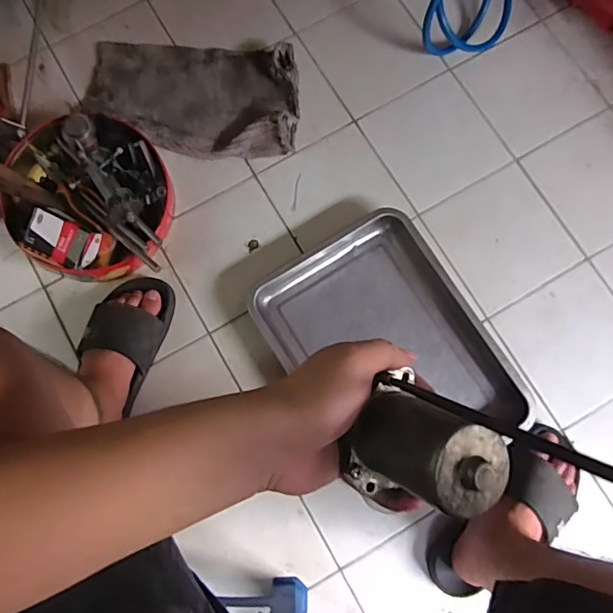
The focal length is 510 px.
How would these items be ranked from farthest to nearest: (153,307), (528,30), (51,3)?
(528,30)
(51,3)
(153,307)

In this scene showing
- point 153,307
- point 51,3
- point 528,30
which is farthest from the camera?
point 528,30

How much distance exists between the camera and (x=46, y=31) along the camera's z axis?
2.810 feet

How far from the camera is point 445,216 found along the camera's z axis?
34.62 inches

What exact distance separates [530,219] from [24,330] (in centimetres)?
84.3

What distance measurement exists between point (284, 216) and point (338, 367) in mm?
597

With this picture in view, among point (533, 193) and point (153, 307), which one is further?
point (533, 193)

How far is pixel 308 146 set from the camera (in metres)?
0.86

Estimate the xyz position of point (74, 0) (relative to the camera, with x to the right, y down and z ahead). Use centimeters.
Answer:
(-42.4, -56.0, 86.6)

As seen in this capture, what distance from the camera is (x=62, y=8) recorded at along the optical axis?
86.2 centimetres

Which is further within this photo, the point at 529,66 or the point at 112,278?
the point at 529,66

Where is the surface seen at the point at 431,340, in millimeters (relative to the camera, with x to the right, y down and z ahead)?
(191, 52, 845)

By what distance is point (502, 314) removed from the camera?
2.900ft

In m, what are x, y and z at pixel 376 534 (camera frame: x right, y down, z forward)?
(0.097, 0.333, 0.786)

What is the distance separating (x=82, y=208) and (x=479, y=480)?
714mm

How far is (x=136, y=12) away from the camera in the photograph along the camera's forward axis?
0.88 metres

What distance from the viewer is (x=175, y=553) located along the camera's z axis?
45.9 centimetres

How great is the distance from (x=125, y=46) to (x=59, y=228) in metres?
0.38

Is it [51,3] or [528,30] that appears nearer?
[51,3]

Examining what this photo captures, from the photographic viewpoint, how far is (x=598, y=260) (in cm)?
88.1

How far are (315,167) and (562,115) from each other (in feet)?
1.45

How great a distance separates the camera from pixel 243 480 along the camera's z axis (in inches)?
10.59

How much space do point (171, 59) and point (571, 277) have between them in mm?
760
